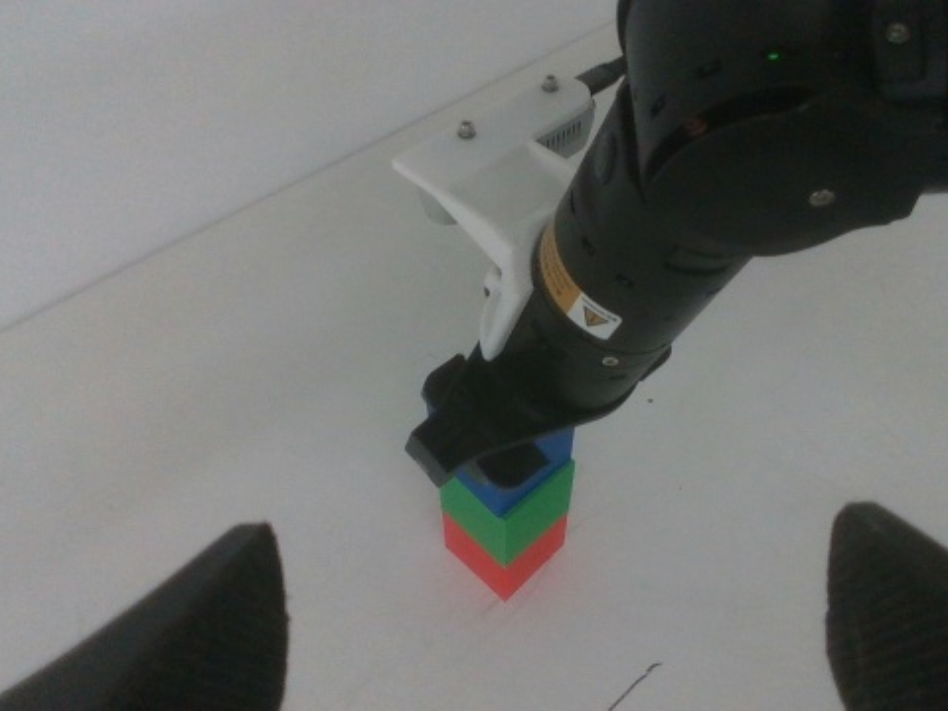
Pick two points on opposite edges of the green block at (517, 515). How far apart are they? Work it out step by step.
Actual size ≈ 5.8 cm
Endpoints: (460, 525), (568, 508)
Size in the image = sqrt((568 - 460)^2 + (525 - 508)^2) = 109 px
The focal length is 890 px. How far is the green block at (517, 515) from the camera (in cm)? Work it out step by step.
Depth = focal length * actual size / size in the image = 890 * 5.8 / 109 = 47.4 cm
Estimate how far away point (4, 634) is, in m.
0.508
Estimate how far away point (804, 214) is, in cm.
20.2
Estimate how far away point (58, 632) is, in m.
0.509
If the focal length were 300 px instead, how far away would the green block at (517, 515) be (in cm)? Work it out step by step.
Depth = focal length * actual size / size in the image = 300 * 5.8 / 109 = 16.0 cm
